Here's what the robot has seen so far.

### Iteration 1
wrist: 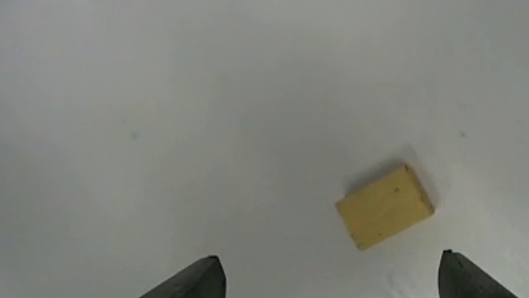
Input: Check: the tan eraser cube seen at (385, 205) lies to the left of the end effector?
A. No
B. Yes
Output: A

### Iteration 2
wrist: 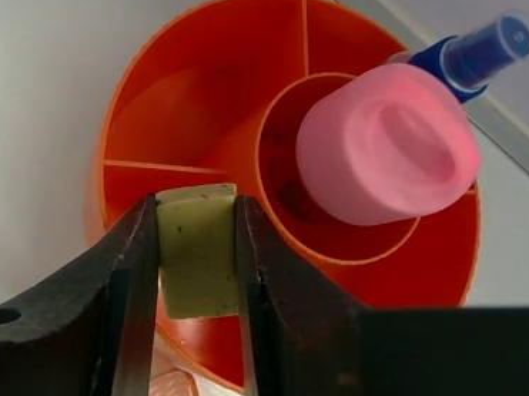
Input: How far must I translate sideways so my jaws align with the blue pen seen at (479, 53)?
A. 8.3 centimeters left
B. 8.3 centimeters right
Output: B

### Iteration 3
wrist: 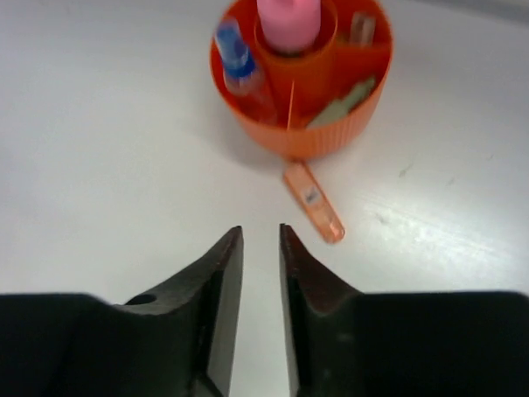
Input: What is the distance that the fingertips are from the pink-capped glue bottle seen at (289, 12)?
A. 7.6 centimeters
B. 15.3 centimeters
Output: B
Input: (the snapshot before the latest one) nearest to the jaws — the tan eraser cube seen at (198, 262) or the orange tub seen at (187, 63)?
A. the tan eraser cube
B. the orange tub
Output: A
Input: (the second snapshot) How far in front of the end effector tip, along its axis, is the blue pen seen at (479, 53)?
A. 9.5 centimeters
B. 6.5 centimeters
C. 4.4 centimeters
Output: C
